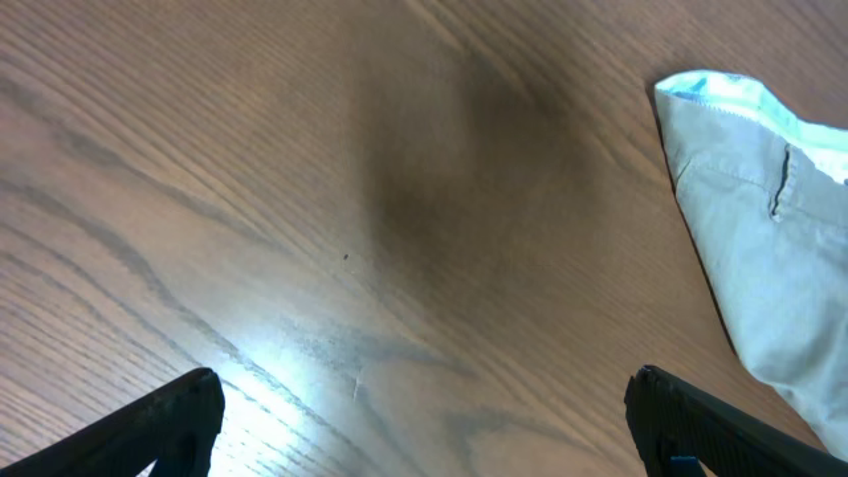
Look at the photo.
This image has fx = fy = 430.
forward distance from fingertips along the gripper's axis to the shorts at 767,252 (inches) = 8.6
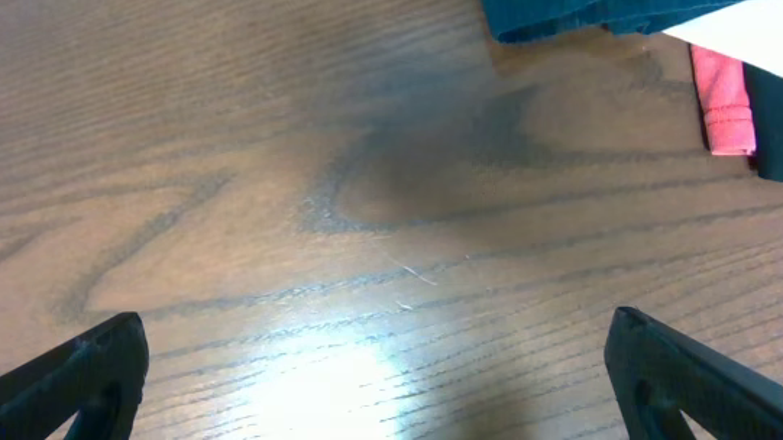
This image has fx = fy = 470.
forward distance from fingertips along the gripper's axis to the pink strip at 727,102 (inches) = 5.1
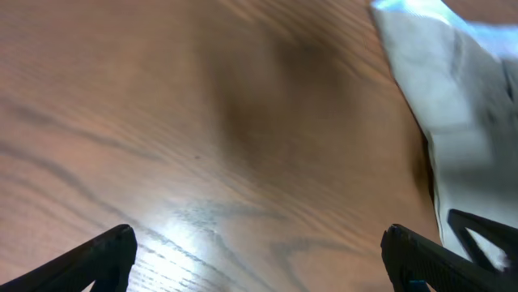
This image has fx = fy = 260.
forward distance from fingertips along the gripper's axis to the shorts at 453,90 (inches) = 9.5
